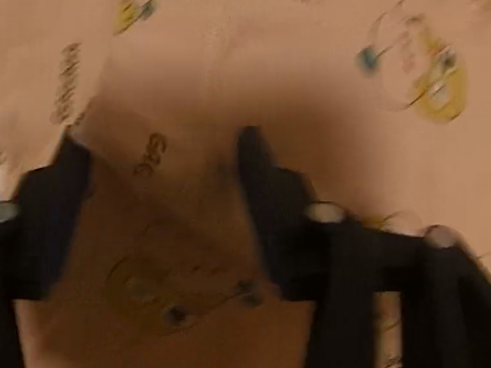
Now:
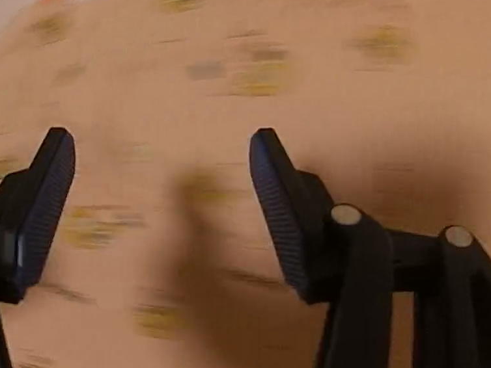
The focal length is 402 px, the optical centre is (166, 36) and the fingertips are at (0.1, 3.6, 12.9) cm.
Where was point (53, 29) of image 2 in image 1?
out of view
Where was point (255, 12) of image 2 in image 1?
out of view
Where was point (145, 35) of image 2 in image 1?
out of view
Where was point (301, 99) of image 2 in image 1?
[465, 125]
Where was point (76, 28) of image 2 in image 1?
out of view
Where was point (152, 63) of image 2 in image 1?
[256, 19]
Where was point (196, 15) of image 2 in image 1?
out of view
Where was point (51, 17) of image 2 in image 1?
out of view
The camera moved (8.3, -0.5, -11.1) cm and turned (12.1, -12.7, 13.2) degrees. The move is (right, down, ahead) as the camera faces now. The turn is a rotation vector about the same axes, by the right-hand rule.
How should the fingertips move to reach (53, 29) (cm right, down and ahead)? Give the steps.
In image 1: out of view, so can't triangulate
Estimated depth ≈ 31.2 cm
Right of the camera ≈ -9.1 cm
Down from the camera ≈ -0.6 cm
Offset = (right, down, depth) - fingertips = (-9.1, -0.6, 31.2) - (0.1, 3.6, 12.9) = (-9.2, -4.2, 18.3) cm
If I closed now, would that point be between the fingertips? no
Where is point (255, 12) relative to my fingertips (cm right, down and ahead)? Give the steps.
In image 1: out of view, so can't triangulate
Estimated depth ≈ 24.2 cm
Right of the camera ≈ 5.5 cm
Down from the camera ≈ -1.5 cm
Offset = (right, down, depth) - fingertips = (5.5, -1.5, 24.2) - (0.1, 3.6, 12.9) = (5.4, -5.1, 11.3) cm
If I closed now, would that point be between the fingertips? no
